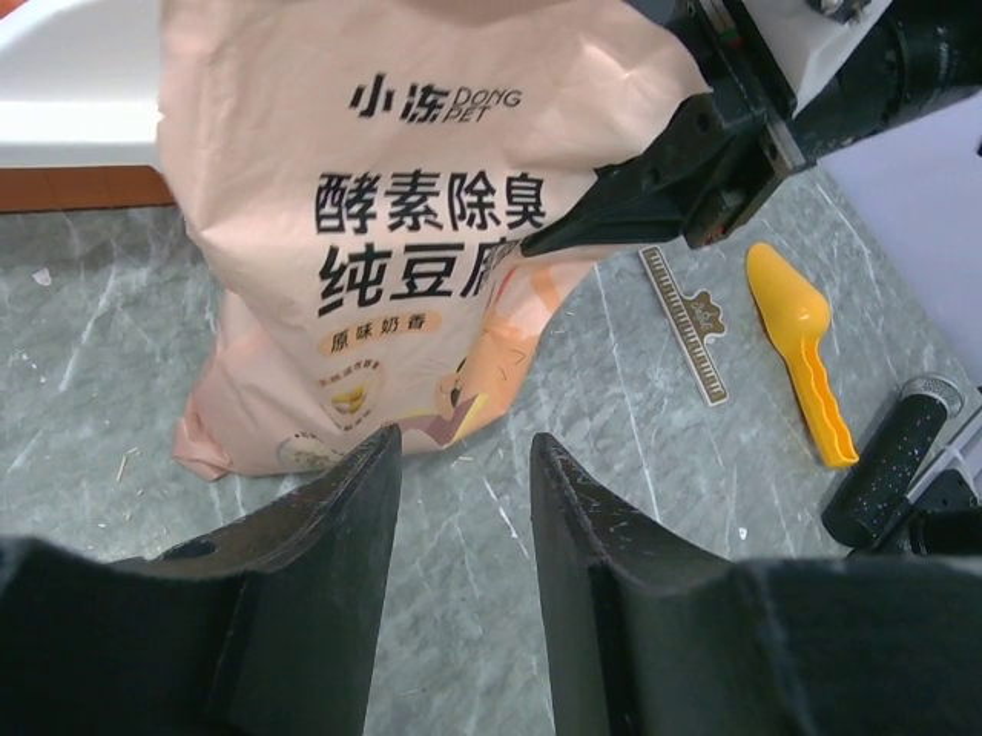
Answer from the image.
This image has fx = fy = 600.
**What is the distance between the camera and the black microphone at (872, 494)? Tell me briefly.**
Its depth is about 50.2 centimetres.

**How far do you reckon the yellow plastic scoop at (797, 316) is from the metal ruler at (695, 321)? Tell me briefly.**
About 10.1 centimetres.

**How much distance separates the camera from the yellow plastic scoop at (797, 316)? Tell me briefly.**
53.8 centimetres, roughly.

